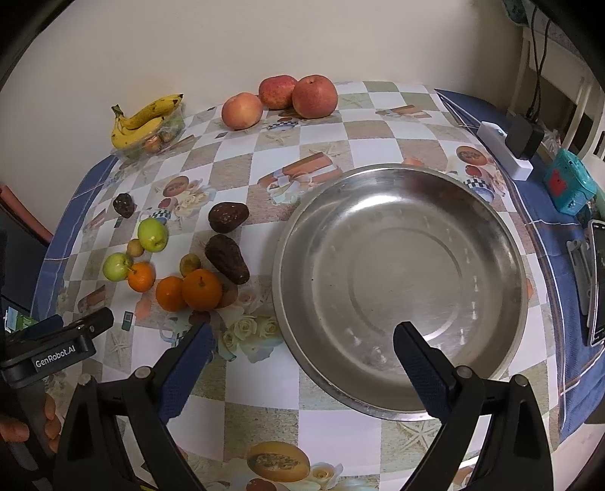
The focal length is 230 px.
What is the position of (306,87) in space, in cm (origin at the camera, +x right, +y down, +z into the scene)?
(0.8, -27.1, 29.2)

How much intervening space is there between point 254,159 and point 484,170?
327mm

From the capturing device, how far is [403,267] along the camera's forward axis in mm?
204

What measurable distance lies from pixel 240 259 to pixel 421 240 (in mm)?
181

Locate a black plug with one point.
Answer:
(524, 136)

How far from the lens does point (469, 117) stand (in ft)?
0.977

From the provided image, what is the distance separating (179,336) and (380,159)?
1.018 feet

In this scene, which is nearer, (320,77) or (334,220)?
(334,220)

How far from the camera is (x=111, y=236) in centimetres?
30.7

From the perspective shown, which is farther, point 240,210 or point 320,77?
point 320,77

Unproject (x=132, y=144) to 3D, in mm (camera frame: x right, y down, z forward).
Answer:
(-370, -252, 361)

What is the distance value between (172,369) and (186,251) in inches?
8.44

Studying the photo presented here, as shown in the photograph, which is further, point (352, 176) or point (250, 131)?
point (250, 131)

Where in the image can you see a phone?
(598, 283)

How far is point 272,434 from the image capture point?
153 mm

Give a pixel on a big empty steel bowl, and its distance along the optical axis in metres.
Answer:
(484, 234), 0.186 metres

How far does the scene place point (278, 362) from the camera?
0.184 meters

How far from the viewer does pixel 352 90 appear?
368 mm

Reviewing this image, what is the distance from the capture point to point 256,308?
0.210 meters

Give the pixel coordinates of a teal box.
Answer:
[569, 183]

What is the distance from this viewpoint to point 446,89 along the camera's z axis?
14.13 inches
